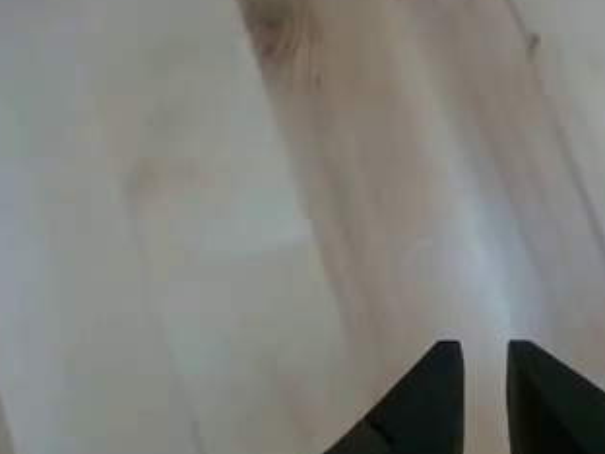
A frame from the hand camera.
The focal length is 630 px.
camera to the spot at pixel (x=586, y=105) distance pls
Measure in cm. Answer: 17.5 centimetres
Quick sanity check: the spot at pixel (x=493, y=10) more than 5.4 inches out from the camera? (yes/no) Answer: yes
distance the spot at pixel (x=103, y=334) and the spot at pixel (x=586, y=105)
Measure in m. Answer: 0.149 metres
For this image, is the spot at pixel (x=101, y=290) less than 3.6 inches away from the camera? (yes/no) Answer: no
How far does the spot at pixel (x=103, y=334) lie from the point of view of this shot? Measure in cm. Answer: 17.7 centimetres
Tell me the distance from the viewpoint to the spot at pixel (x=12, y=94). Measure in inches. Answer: 7.6 inches
